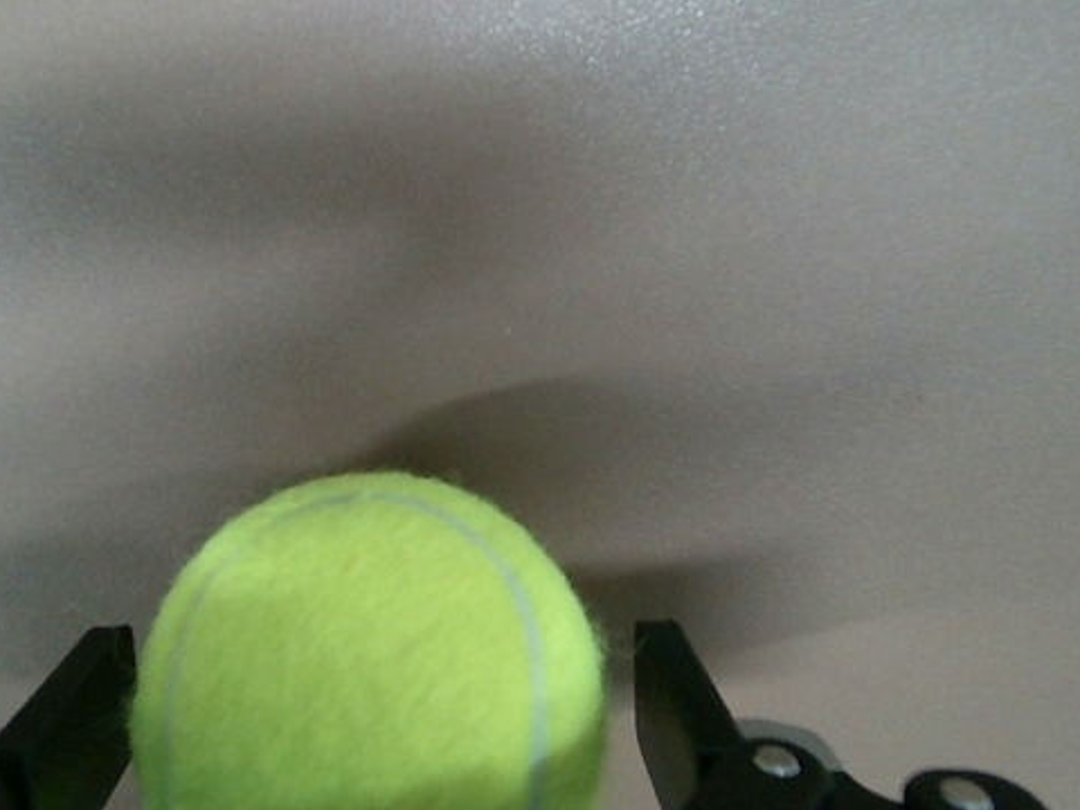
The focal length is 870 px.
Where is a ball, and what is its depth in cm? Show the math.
Position in the image: (372, 667)
Edges: (140, 668), (601, 668)
Apparent span = 601 - 140 = 461 px
Physical span ~ 6.4 cm
Distance = focal length * physical span / apparent span = 870 * 6.4 / 461 = 12.1 cm
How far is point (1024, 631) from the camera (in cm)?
14.8
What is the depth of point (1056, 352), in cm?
13.6
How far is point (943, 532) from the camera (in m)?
0.144
